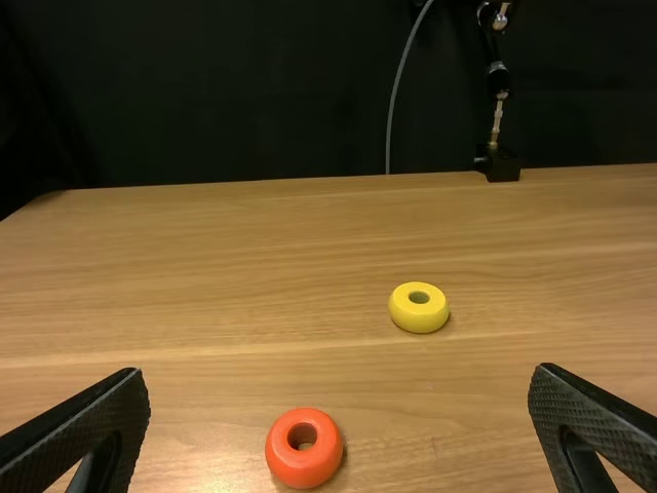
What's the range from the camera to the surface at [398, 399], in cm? 26.4 cm
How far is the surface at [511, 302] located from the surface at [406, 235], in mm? 142 mm
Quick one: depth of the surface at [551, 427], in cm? 7.3 cm
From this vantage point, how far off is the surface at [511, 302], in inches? 13.6 in
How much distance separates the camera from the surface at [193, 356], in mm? 301 mm
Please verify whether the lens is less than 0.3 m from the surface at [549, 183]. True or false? False
